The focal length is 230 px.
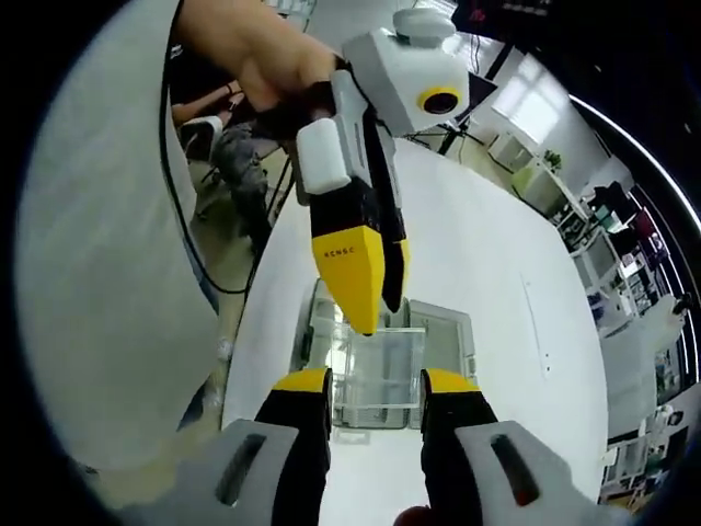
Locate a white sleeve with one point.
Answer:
(99, 252)

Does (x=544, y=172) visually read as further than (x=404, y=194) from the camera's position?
Yes

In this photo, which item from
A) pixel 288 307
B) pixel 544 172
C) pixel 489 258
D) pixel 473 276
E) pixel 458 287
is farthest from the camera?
pixel 544 172

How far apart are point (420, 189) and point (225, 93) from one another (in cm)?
86.4

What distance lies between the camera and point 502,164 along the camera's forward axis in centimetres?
390.5

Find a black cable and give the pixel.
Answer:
(177, 201)

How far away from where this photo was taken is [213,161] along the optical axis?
702mm

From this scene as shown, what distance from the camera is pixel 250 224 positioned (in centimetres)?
87.0

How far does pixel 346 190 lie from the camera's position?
88 millimetres

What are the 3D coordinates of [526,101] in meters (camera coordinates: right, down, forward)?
(3.218, -3.342, 2.939)

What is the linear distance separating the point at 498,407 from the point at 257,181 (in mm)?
926

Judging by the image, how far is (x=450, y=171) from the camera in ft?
2.242

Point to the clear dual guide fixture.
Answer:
[379, 370]

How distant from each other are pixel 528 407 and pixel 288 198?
0.598 metres

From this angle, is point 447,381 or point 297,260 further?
point 297,260

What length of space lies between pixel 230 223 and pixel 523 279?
4.514ft

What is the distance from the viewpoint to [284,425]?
0.058m

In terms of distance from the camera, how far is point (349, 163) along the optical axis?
0.279 ft

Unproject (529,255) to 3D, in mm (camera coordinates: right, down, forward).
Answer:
(507, -31, 598)

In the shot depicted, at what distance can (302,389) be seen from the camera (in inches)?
3.16
